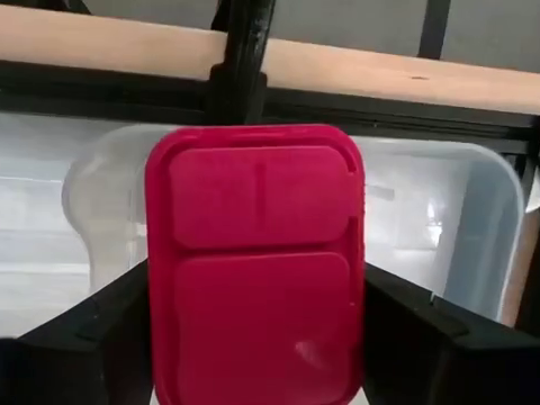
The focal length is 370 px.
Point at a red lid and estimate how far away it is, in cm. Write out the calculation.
Position in the image: (254, 276)
Opposite edges: (149, 265), (363, 265)
Size in pixels = 363 − 149 = 214 px
Physical size ≈ 4.3 cm
Distance from the camera = focal length × physical size ÷ size in pixels = 370 × 4.3 ÷ 214 = 7.4 cm
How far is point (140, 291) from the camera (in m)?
0.08
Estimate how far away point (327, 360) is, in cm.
7.5
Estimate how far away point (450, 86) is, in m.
0.18
